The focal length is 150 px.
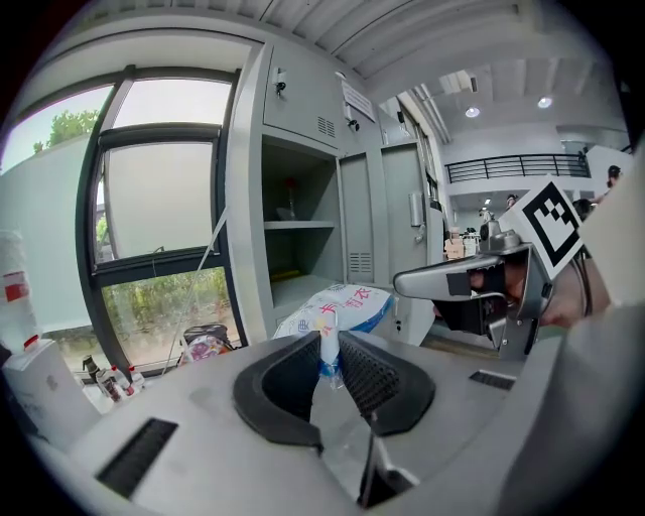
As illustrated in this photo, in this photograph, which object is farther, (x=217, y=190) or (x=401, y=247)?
(x=217, y=190)

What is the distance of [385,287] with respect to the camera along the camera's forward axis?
0.418 metres

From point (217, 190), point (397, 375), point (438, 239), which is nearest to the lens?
point (397, 375)

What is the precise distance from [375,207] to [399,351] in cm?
40.0

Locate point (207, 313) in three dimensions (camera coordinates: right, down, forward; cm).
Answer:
(-74.3, 36.0, 79.1)

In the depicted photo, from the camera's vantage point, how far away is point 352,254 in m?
0.476

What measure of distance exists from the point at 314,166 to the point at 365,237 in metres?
0.320

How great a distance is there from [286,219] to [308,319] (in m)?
0.578

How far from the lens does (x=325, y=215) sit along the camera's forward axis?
0.553m

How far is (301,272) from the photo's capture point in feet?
2.377

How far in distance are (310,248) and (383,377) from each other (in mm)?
602

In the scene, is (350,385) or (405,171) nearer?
(350,385)

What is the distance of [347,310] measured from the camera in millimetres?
120

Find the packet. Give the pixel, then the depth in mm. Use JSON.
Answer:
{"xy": [340, 300], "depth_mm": 129}

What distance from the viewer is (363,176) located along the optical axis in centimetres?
41.5

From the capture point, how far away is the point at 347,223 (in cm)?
47.0

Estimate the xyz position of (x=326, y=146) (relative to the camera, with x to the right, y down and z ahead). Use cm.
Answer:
(0.5, -33.8, 40.5)

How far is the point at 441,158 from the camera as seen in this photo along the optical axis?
4246 mm
